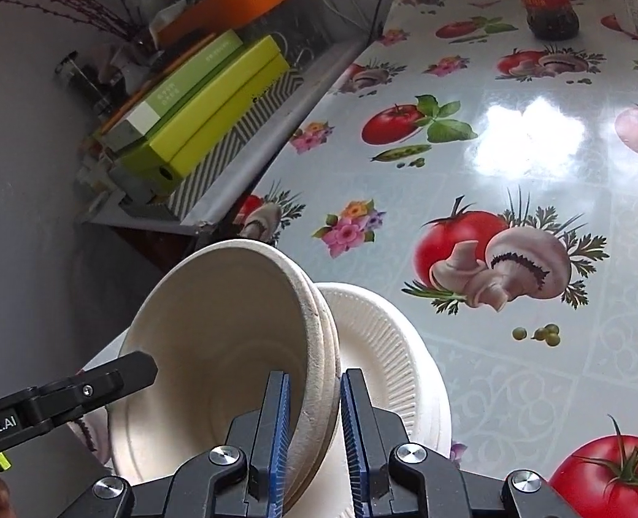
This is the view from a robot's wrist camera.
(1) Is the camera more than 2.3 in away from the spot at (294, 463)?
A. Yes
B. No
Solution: A
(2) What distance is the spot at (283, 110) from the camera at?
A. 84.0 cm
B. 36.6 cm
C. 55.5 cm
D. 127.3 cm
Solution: C
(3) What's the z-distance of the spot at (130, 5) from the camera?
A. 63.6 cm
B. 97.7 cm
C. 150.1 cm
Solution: A
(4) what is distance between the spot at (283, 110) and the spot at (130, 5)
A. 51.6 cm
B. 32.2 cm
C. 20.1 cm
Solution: A
